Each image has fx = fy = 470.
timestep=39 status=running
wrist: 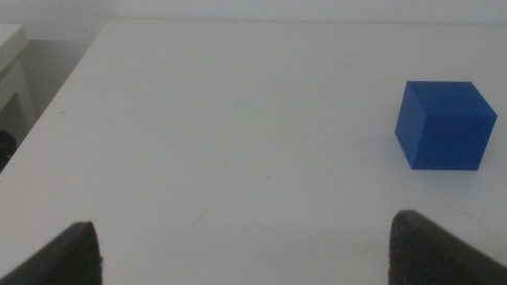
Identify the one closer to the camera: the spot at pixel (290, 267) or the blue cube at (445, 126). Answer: spot at pixel (290, 267)
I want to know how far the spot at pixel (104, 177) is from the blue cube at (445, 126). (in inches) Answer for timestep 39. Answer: 9.9
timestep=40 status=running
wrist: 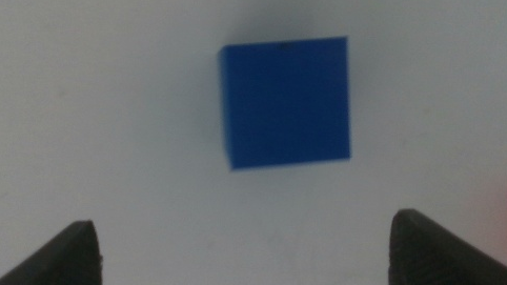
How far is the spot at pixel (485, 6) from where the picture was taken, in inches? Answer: 9.9
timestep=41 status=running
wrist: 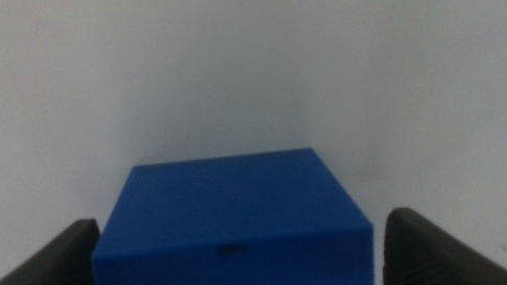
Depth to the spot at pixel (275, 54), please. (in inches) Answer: 5.1
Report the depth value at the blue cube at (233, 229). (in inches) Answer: 3.8
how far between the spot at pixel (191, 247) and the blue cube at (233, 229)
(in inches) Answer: 0.4
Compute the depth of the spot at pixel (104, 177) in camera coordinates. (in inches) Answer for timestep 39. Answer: 14.0
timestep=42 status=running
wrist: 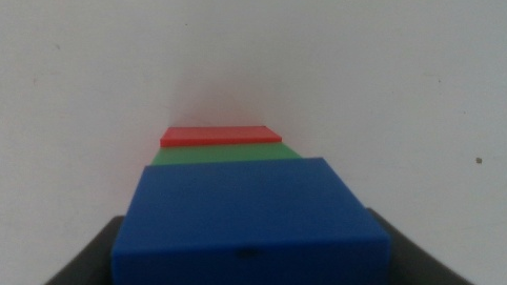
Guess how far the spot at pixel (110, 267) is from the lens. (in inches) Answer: 3.6
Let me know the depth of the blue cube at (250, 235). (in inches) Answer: 3.7
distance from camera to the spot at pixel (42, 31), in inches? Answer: 8.9
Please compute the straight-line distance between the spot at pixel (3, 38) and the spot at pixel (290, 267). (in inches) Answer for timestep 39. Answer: 18.6
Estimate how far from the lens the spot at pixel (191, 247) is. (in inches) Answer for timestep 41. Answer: 3.6
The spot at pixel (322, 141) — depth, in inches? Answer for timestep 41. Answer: 5.4
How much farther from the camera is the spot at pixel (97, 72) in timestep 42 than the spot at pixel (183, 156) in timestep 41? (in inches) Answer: 3.8
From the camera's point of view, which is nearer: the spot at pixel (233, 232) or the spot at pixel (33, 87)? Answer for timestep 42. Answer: spot at pixel (233, 232)
